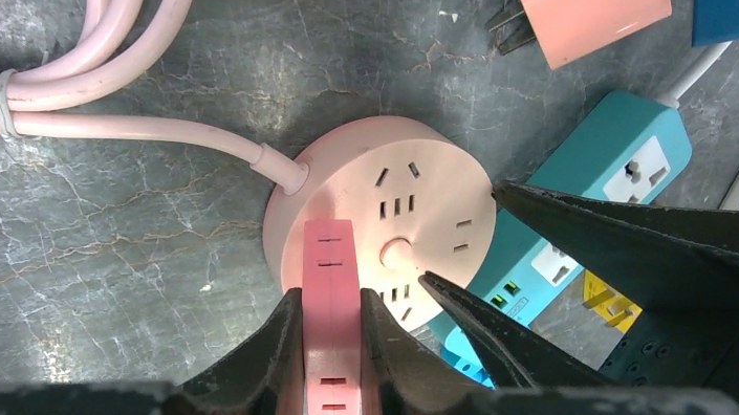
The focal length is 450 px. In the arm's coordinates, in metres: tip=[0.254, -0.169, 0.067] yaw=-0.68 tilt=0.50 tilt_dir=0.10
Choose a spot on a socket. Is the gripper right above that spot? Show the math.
Socket: at (394, 180)
Where the gripper would land: (303, 253)
Error right in the picture ≈ 0.037 m
Error up in the picture ≈ 0.025 m
Picture right, in the arm's axes = (cos(yaw), sin(yaw)) = (cos(-0.68), sin(-0.68)) = (0.778, -0.629)
Picture up, in the arm's axes = (-sin(yaw), cos(yaw)) = (0.629, 0.778)
Move = error right × picture right + error up × picture up = 0.037 × (0.778, -0.629) + 0.025 × (0.629, 0.778) = (0.045, -0.004) m
New position = tip + move = (0.254, -0.169) + (0.045, -0.004) = (0.299, -0.173) m
Length of the move = √(0.045² + (-0.004)²) = 0.045 m
Lined up (within 0.02 m)? 0.045 ≥ 0.02, so no
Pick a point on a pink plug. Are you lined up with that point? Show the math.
Pink plug: at (332, 320)
Where the gripper would land: (303, 253)
Error right in the picture ≈ -0.008 m (measured parallel to the ground, though from here the point appears right of the landing spot)
Error up in the picture ≈ 0.010 m (measured parallel to the ground, though from here the point appears below the landing spot)
Picture right, in the arm's axes = (cos(yaw), sin(yaw)) = (cos(-0.68), sin(-0.68)) = (0.778, -0.629)
Picture up, in the arm's axes = (-sin(yaw), cos(yaw)) = (0.629, 0.778)
Move = error right × picture right + error up × picture up = -0.008 × (0.778, -0.629) + 0.010 × (0.629, 0.778) = (0.000, 0.013) m
New position = tip + move = (0.254, -0.169) + (0.000, 0.013) = (0.254, -0.156) m
Length of the move = √(0.000² + 0.013²) = 0.013 m
Lined up (within 0.02 m)? 0.013 < 0.02, so yes
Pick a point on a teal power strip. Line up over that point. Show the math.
Teal power strip: at (623, 154)
Where the gripper would land: (303, 253)
Error right in the picture ≈ 0.156 m
Error up in the picture ≈ 0.018 m
Picture right, in the arm's axes = (cos(yaw), sin(yaw)) = (cos(-0.68), sin(-0.68)) = (0.778, -0.629)
Picture up, in the arm's axes = (-sin(yaw), cos(yaw)) = (0.629, 0.778)
Move = error right × picture right + error up × picture up = 0.156 × (0.778, -0.629) + 0.018 × (0.629, 0.778) = (0.133, -0.084) m
New position = tip + move = (0.254, -0.169) + (0.133, -0.084) = (0.387, -0.253) m
Length of the move = √(0.133² + (-0.084)²) = 0.157 m
Lined up to begin with (within 0.02 m)? 0.157 ≥ 0.02, so no
